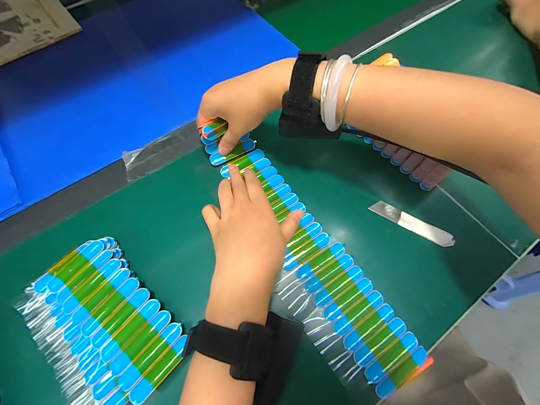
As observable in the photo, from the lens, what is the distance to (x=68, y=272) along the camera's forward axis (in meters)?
0.268

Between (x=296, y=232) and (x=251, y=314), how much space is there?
0.407 feet

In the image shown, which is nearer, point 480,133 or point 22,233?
point 480,133

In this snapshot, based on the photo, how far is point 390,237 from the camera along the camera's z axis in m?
0.300

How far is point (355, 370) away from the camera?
241 mm

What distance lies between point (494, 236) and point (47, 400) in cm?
49.3

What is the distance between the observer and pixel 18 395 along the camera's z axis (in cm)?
24.4

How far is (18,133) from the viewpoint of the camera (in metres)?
0.366

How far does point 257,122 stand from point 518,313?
1181 millimetres

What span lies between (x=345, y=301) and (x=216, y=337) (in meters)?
0.143

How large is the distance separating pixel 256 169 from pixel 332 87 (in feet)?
0.484

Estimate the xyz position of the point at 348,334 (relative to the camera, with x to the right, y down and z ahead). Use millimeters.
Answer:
(78, 131, 255)

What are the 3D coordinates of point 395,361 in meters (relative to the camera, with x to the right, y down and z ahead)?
(0.121, 0.152, 0.246)

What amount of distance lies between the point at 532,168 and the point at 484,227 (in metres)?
0.159

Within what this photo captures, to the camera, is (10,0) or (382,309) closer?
(382,309)

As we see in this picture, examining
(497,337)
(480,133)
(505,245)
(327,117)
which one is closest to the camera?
(480,133)

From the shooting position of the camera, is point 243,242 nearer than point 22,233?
Yes

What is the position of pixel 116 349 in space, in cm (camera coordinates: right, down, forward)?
(-13.7, 13.2, 23.4)

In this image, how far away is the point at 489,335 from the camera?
3.120 feet

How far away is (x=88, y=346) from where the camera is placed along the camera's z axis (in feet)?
0.781

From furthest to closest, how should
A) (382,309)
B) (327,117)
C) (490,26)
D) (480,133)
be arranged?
(490,26) > (382,309) > (327,117) > (480,133)

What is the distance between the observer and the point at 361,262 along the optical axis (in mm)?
285

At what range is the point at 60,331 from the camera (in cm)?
24.5
